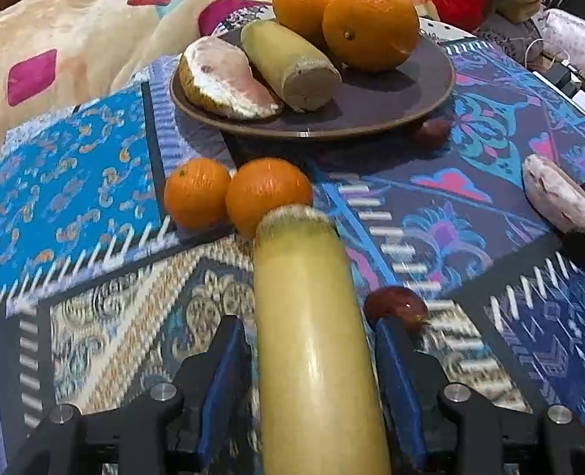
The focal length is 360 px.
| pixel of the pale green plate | not found |
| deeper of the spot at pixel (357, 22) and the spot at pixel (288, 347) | the spot at pixel (357, 22) |
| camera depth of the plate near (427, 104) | 179 millimetres |
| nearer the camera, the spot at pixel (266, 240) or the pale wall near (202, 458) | pale wall not found |
